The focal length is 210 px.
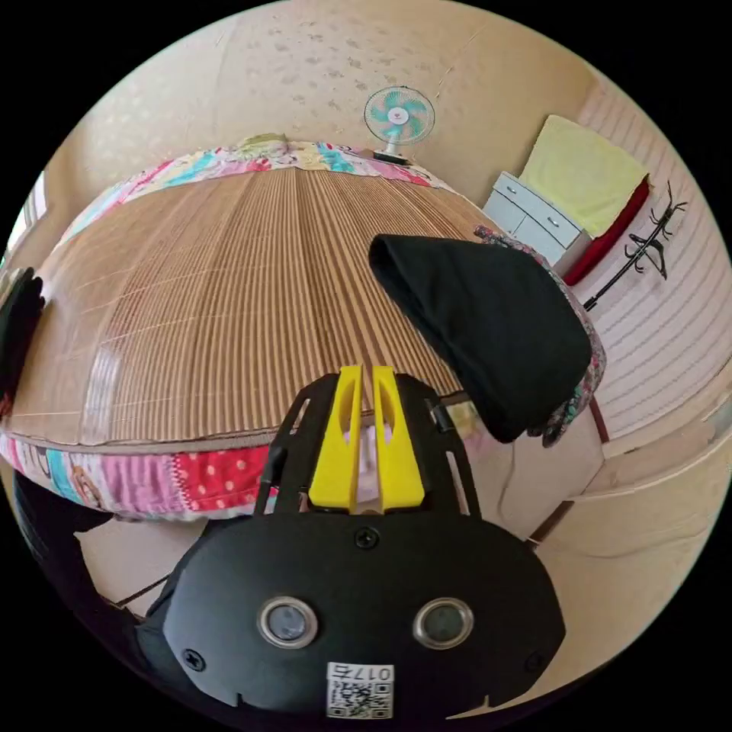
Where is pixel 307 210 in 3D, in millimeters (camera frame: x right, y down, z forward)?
(-131, -372, 395)

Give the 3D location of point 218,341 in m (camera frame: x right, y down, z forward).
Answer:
(-0.169, -0.036, 0.212)

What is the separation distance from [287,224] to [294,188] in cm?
24.9

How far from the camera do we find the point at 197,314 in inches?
8.64

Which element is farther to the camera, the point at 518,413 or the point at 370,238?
the point at 370,238

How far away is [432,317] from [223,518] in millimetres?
331

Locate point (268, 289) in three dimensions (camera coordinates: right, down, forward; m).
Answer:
(-0.133, -0.115, 0.263)

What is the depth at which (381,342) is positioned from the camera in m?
0.268

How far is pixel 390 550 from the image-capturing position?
4.1 centimetres

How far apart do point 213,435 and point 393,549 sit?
19.6 cm

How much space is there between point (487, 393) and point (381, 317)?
169mm

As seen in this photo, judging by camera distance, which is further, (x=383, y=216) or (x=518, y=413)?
(x=383, y=216)

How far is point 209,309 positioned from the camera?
226 millimetres

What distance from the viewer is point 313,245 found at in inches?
13.07

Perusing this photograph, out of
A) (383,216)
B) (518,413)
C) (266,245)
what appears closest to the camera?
(518,413)

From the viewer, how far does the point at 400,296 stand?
0.989 feet

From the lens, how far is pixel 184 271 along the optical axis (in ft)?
0.808

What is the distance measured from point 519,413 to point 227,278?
1.403ft

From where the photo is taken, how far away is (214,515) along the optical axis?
0.154 metres

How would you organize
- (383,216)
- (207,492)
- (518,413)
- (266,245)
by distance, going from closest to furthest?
(207,492) < (518,413) < (266,245) < (383,216)

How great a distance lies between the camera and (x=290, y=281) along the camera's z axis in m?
0.278

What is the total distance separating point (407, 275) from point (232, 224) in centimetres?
37.2

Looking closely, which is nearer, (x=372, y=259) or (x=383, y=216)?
(x=372, y=259)
